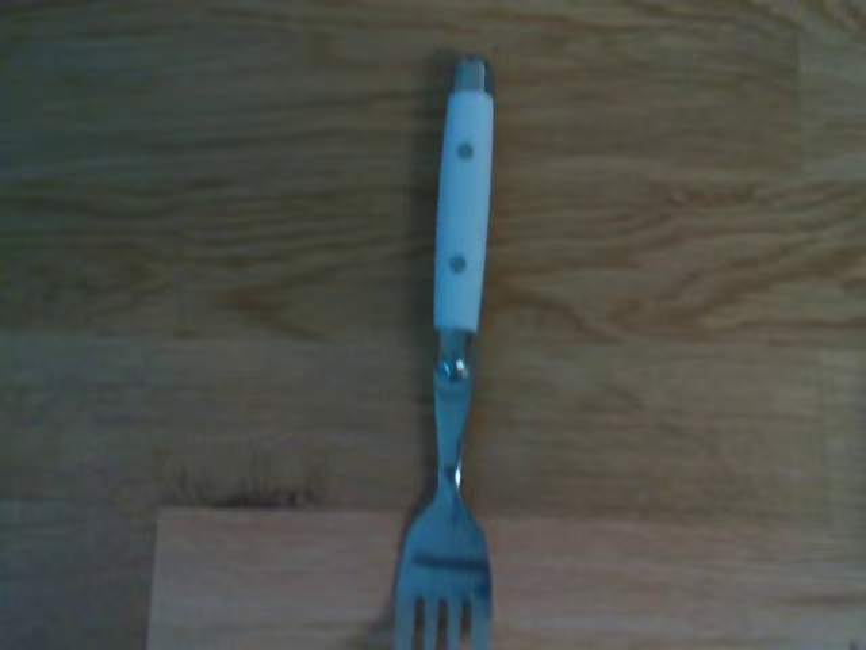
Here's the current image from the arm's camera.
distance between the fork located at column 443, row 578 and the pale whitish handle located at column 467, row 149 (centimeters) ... 13
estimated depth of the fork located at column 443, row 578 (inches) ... 9
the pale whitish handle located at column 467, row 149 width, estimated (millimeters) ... 15
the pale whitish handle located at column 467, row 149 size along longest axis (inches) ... 3
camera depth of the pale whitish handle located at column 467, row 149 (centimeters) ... 25
